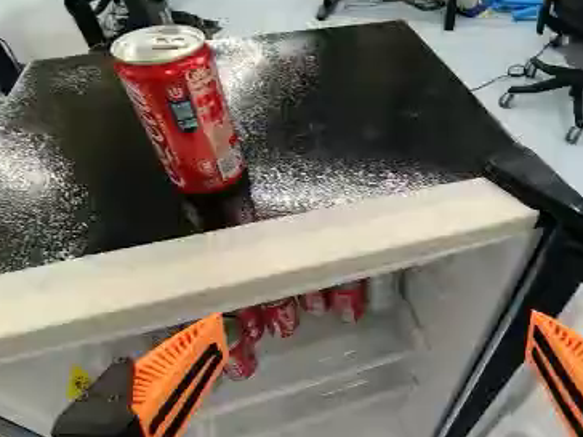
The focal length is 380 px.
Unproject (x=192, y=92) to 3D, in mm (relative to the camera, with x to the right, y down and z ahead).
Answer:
(-59, -78, 263)

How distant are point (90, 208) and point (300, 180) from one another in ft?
0.513

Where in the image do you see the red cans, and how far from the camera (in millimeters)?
(279, 317), 605 millimeters

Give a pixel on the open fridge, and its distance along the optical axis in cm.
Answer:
[325, 95], 40.6 cm

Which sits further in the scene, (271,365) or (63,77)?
(271,365)

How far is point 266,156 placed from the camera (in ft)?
1.129

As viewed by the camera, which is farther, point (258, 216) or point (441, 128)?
point (441, 128)

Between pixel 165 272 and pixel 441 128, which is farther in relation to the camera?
pixel 441 128

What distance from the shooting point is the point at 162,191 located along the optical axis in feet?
1.081

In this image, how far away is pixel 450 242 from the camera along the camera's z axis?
10.21 inches

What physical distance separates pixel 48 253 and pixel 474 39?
2734 millimetres

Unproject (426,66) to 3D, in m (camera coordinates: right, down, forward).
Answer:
(0.157, -0.176, 0.431)

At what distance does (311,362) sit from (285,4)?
2.982 meters

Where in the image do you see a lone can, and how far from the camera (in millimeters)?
[183,106], 266 millimeters

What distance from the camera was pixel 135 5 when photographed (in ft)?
7.088

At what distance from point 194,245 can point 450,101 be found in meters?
0.280

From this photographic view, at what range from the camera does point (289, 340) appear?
2.070 feet

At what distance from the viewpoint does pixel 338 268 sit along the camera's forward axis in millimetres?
257

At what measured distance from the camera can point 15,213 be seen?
328 mm

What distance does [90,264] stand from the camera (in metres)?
0.278
